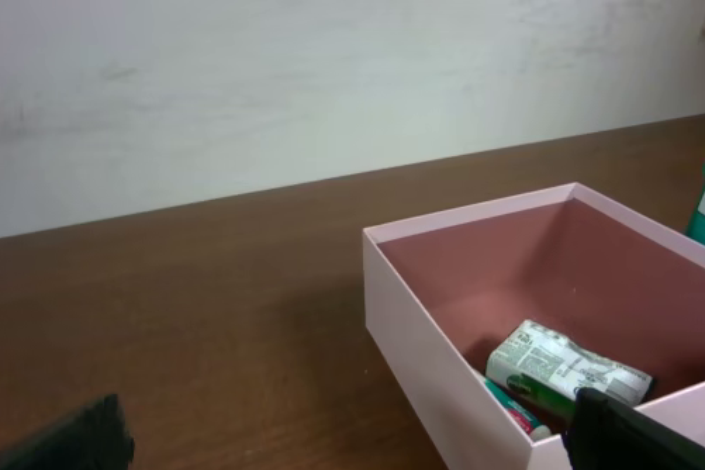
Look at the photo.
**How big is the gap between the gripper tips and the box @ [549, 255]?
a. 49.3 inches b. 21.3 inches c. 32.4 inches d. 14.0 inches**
d

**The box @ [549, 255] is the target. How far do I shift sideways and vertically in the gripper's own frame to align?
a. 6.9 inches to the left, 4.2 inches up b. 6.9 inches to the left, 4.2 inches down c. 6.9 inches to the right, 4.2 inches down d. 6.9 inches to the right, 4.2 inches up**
c

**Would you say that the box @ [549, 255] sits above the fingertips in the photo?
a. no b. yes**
b

